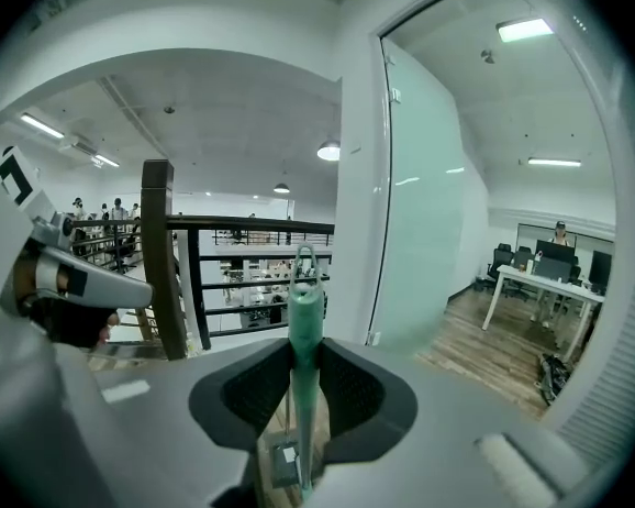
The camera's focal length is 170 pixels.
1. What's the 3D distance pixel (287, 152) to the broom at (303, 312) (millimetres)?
4958 mm
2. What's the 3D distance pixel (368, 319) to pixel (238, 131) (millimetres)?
4352 mm
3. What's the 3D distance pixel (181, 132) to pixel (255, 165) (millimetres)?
2302 mm
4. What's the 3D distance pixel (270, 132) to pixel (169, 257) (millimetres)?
3766 mm
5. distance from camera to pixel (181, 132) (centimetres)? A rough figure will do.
262 cm
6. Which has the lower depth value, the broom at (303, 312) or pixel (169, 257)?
the broom at (303, 312)
